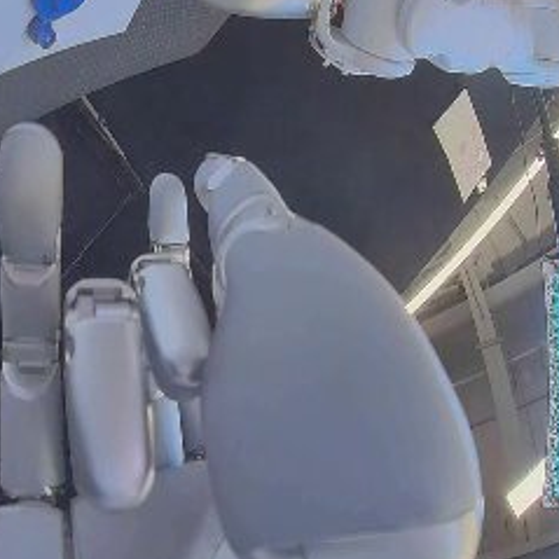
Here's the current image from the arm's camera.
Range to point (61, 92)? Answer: 302 millimetres
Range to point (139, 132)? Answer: 948 millimetres
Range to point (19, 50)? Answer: 182 millimetres
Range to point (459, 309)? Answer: 2414 millimetres
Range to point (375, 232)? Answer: 1143 millimetres
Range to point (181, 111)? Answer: 945 millimetres
